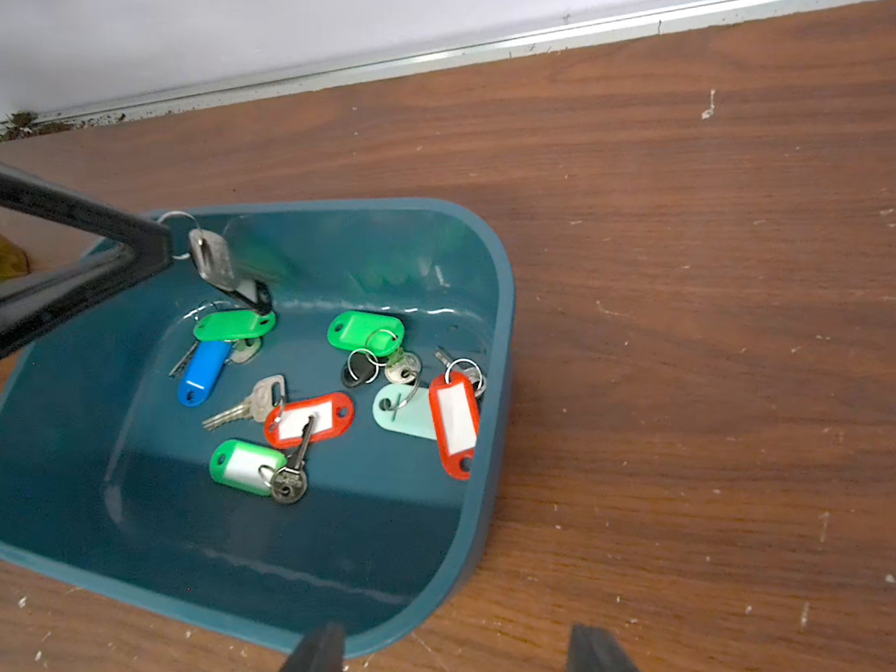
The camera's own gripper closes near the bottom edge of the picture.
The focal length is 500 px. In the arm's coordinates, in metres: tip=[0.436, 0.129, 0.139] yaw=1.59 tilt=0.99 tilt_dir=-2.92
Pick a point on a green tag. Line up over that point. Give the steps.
Green tag: pixel (374, 331)
Where the gripper would land: (524, 663)
Error right in the image ~ -0.063 m
Error up in the image ~ 0.143 m
Image right, in the arm's axes = (cos(yaw), sin(yaw)) = (cos(1.59), sin(1.59)) = (-0.019, 1.000)
Image up, in the arm's axes = (-sin(yaw), cos(yaw)) = (-1.000, -0.019)
Move = error right * image right + error up * image up = -0.063 * (-0.019, 1.000) + 0.143 * (-1.000, -0.019) = (-0.142, -0.066) m
Target = tip + move = (0.436, 0.129) + (-0.142, -0.066) = (0.294, 0.063) m
Length of the move = sqrt((-0.142)**2 + (-0.066)**2) = 0.157 m
Lined up already (within 0.02 m)? 0.157 >= 0.02, so no
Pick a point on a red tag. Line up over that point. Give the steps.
Red tag: pixel (330, 408)
Where the gripper would land: (524, 663)
Error right in the image ~ -0.091 m
Error up in the image ~ 0.110 m
Image right, in the arm's axes = (cos(yaw), sin(yaw)) = (cos(1.59), sin(1.59)) = (-0.019, 1.000)
Image up, in the arm's axes = (-sin(yaw), cos(yaw)) = (-1.000, -0.019)
Move = error right * image right + error up * image up = -0.091 * (-0.019, 1.000) + 0.110 * (-1.000, -0.019) = (-0.108, -0.093) m
Target = tip + move = (0.436, 0.129) + (-0.108, -0.093) = (0.328, 0.036) m
Length of the move = sqrt((-0.108)**2 + (-0.093)**2) = 0.143 m
Lined up already (within 0.02 m)? 0.143 >= 0.02, so no
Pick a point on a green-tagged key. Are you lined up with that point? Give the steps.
Green-tagged key: pixel (245, 464)
Where the gripper would land: (524, 663)
Error right in the image ~ -0.136 m
Error up in the image ~ 0.085 m
Image right, in the arm's axes = (cos(yaw), sin(yaw)) = (cos(1.59), sin(1.59)) = (-0.019, 1.000)
Image up, in the arm's axes = (-sin(yaw), cos(yaw)) = (-1.000, -0.019)
Move = error right * image right + error up * image up = -0.136 * (-0.019, 1.000) + 0.085 * (-1.000, -0.019) = (-0.082, -0.138) m
Target = tip + move = (0.436, 0.129) + (-0.082, -0.138) = (0.354, -0.009) m
Length of the move = sqrt((-0.082)**2 + (-0.138)**2) = 0.161 m
Lined up (within 0.02 m)? 0.161 >= 0.02, so no
